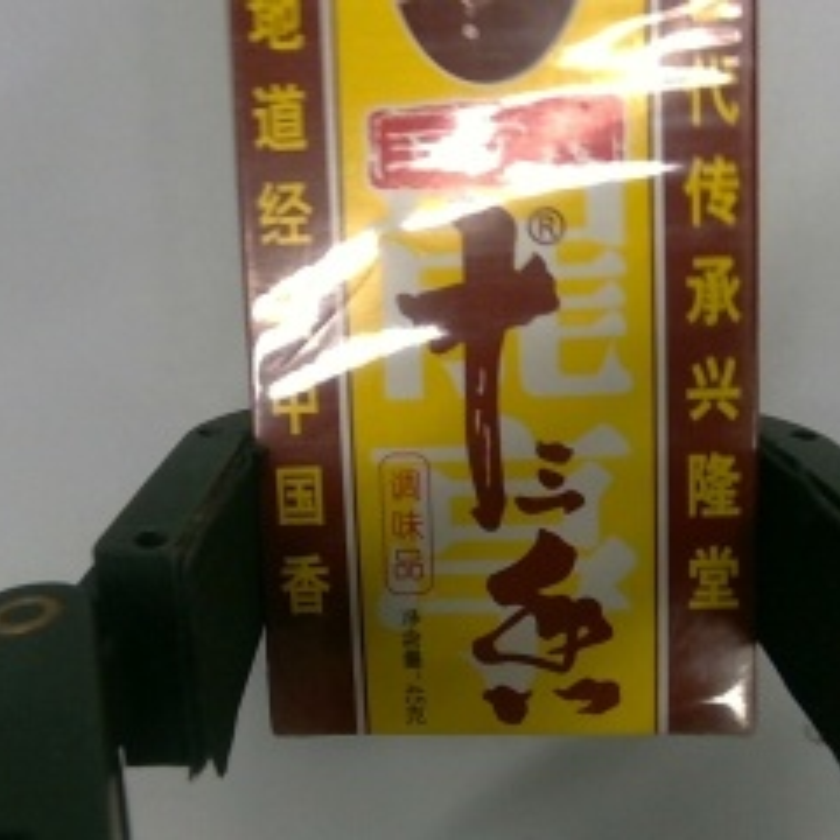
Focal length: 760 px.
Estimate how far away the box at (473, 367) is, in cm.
7.9
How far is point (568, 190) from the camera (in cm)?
7.6
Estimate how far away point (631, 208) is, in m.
0.076
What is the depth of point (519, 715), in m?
0.084
